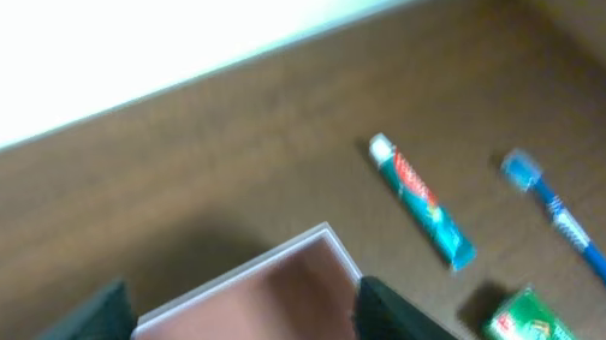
**Tell the distance of the fingers tips to the green Dettol soap box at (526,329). Report lengths in cm. Round it.**
35

